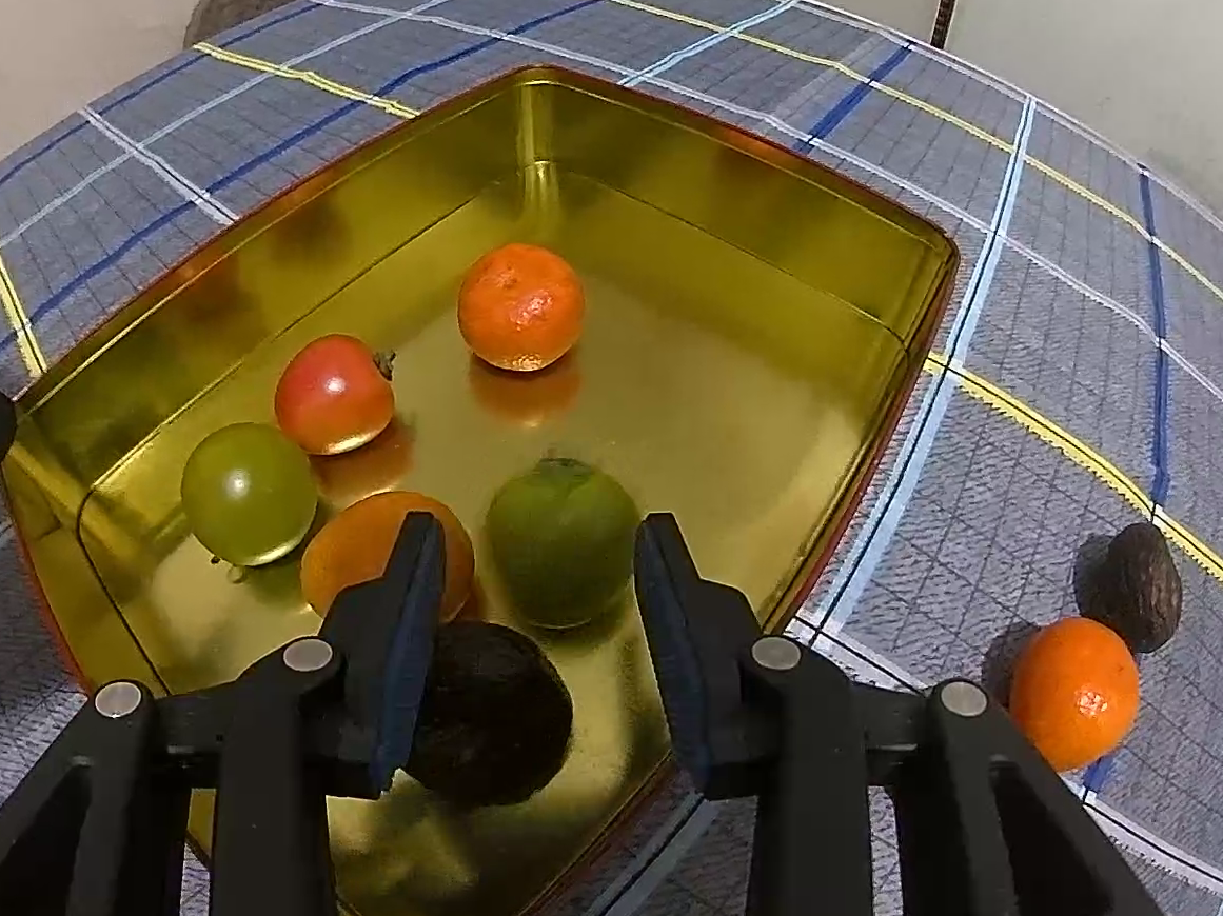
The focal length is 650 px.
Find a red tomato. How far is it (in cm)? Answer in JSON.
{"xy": [332, 387], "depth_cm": 16.4}
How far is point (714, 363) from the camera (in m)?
0.199
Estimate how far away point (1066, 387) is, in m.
0.183
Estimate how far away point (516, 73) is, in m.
0.230
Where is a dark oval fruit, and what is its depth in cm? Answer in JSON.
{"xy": [496, 716], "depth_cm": 11.0}
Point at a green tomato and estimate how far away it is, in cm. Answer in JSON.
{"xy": [251, 493], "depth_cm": 14.1}
